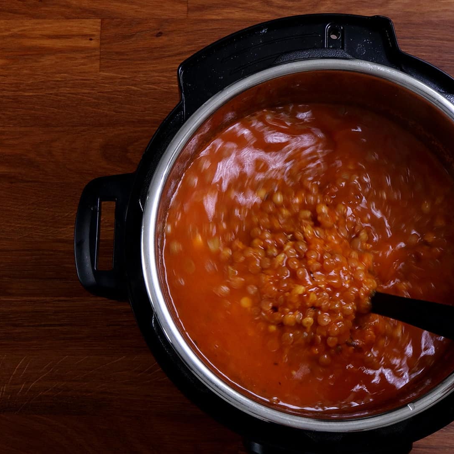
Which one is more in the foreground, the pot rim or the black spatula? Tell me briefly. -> the black spatula
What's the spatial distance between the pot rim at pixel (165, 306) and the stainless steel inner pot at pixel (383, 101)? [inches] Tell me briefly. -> Just about 7.9 inches.
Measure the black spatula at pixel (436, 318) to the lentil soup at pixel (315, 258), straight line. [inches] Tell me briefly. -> About 3.9 inches, straight-line.
